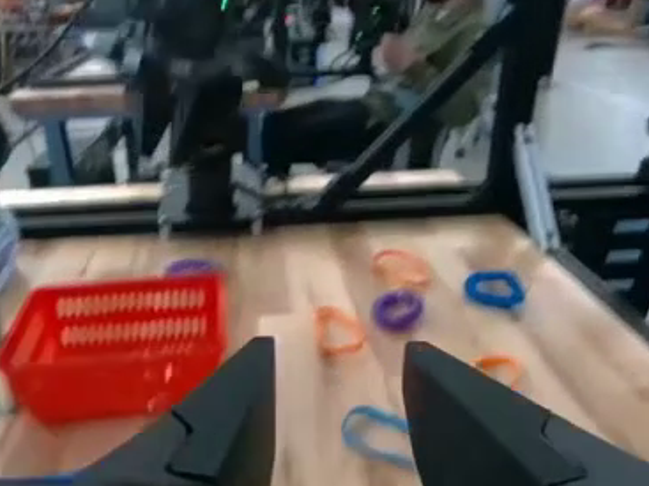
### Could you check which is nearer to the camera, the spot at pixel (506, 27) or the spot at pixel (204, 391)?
The spot at pixel (204, 391).

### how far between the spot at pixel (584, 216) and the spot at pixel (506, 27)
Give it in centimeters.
26.2 cm.

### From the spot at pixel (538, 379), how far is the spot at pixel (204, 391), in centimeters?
40.6 cm.

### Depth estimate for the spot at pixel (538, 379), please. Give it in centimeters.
43.6 cm.

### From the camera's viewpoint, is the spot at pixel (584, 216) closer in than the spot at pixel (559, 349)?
No.

